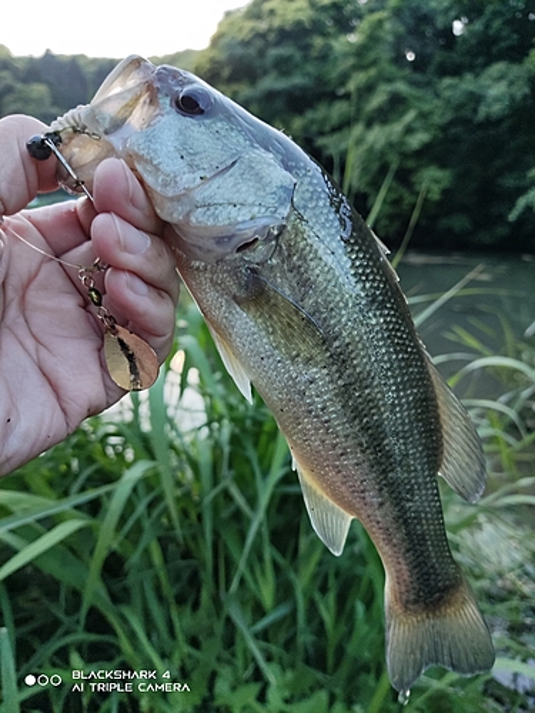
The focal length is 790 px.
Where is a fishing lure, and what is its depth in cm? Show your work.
Pixel: (116, 337)
Edges: (39, 137), (139, 388)
Size in pixels = sqrt((139 - 39)^2 + (388 - 137)^2) = 270 px
Real size ≈ 9.0 cm
Distance = focal length * real size / size in pixels = 790 * 9.0 / 270 = 26.3 cm
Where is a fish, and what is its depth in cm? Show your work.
Pixel: (307, 341)
Edges: (136, 56), (490, 666)
Size in pixels = sqrt((490 - 136)^2 + (666 - 56)^2) = 705 px
Real size ≈ 24.0 cm
Distance = focal length * real size / size in pixels = 790 * 24.0 / 705 = 26.9 cm
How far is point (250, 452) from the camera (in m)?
0.397
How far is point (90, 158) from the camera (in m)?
0.249
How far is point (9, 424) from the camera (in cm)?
27.3
